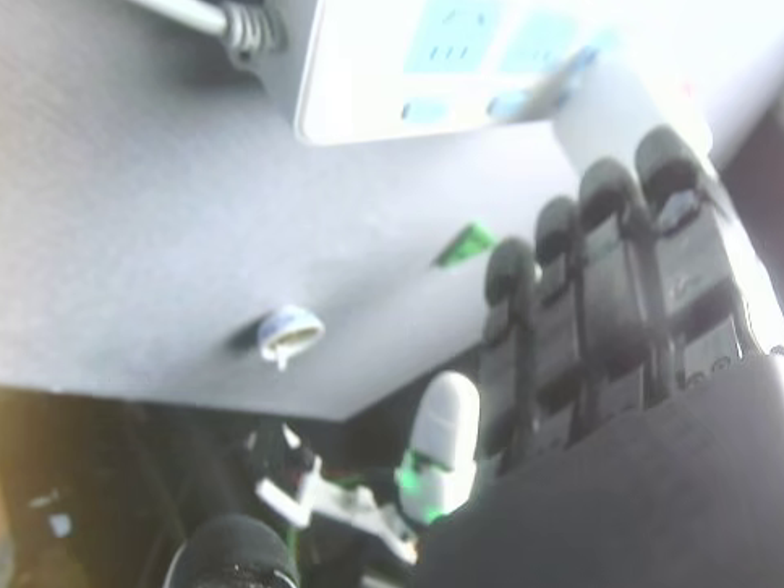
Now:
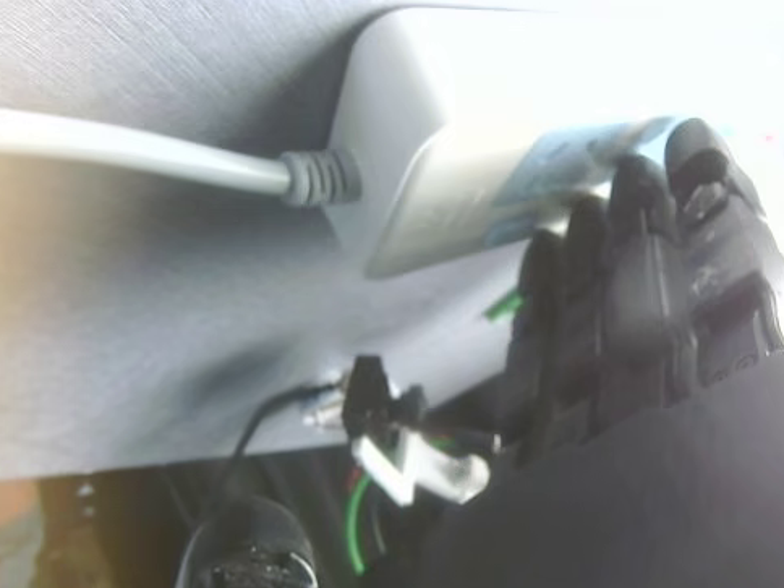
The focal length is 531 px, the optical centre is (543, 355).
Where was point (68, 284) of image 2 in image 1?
[43, 134]
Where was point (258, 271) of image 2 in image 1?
[209, 155]
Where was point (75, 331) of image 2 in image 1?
[47, 194]
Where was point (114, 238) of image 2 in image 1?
[82, 89]
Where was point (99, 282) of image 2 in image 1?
[69, 138]
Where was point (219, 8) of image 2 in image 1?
out of view
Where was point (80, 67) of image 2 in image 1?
out of view
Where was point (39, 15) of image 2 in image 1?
out of view
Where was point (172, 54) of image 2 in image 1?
out of view
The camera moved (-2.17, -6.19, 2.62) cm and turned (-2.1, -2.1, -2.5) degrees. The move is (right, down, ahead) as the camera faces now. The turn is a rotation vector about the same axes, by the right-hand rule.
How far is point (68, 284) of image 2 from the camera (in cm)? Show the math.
Match in image 1: (43, 134)
Lens distortion: too large to triangulate
Depth ≈ 13.6 cm
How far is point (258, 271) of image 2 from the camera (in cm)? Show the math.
Match in image 1: (209, 155)
Lens distortion: small
With the camera's turn undone = (209, 155) rotated by (2.1, 2.1, 2.5) degrees = (240, 123)
Disparity in y = 123 - 271 = -148 px
Pixels from centre = 123 - 355 = -232 px
Depth = (focal length × move down - pixels from centre × move ahead) / disparity = (531 × (-6.19) - (-232) × 2.62) / (-148) = (-3286.89 - (-607.84)) / (-148) = -2679.05 / (-148) = 18.1 cm
